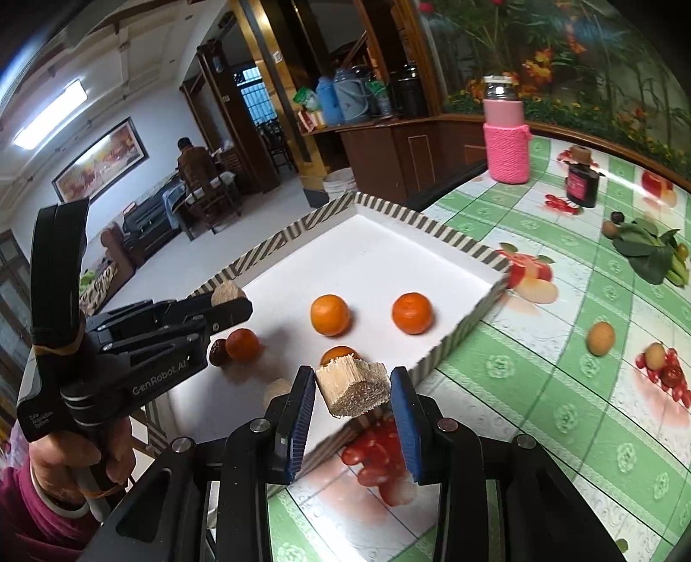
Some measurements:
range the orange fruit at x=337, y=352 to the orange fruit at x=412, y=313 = 2.5 inches
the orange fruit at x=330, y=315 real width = 1.3 inches
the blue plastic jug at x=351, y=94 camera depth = 43.7 inches
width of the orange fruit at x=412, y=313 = 1.3 inches
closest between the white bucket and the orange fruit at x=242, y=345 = the orange fruit
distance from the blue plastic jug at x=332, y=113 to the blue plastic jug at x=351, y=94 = 10.0 inches
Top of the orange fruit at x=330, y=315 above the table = 1.2 inches
